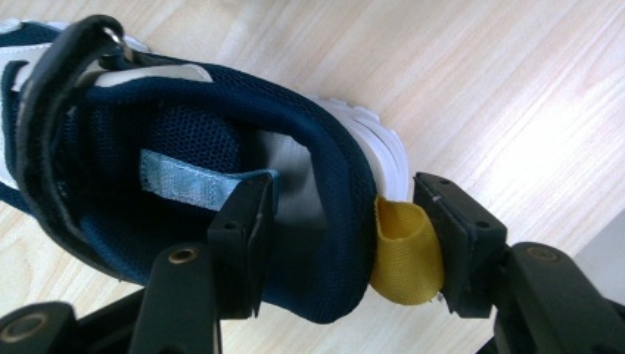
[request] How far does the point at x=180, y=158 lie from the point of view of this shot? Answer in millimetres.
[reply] I'd estimate 111 millimetres.
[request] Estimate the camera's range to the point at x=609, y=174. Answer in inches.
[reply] Looks like 7.3 inches.
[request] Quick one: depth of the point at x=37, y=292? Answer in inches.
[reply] 7.4 inches from the camera.
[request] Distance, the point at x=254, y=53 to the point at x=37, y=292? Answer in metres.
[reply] About 0.188 metres, straight-line.
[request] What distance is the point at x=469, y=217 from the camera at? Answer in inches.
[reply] 3.0 inches.
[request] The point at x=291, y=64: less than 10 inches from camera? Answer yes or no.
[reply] yes
